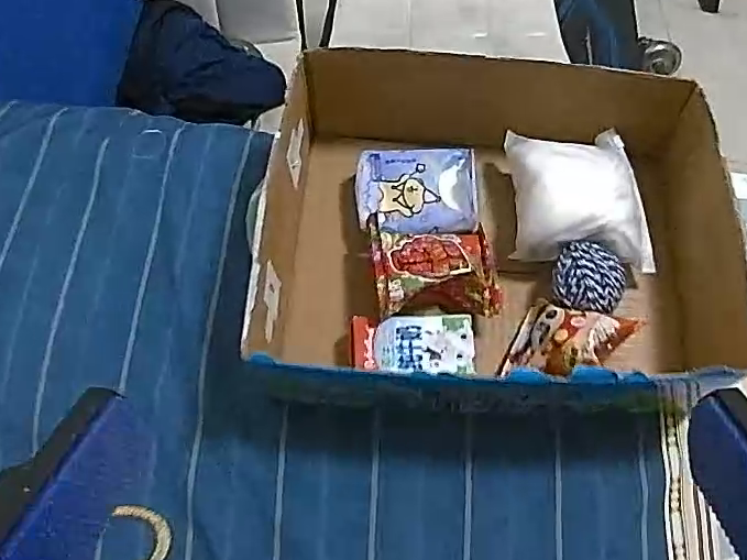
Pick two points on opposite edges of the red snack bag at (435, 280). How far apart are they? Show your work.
Real span ≈ 5.8 cm
Edges: (434, 234), (436, 309)
Apparent span = √((436 − 434)² + (309 − 234)²) = 75 px
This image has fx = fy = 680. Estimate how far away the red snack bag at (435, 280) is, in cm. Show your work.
Distance from the camera = focal length × real span / apparent span = 680 × 5.8 / 75 = 52.6 cm
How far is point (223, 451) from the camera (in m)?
0.453
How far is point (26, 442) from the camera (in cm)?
43.5
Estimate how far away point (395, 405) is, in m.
0.456
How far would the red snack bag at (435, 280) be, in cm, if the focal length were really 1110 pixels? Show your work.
Distance from the camera = focal length × real span / apparent span = 1110 × 5.8 / 75 = 85.8 cm
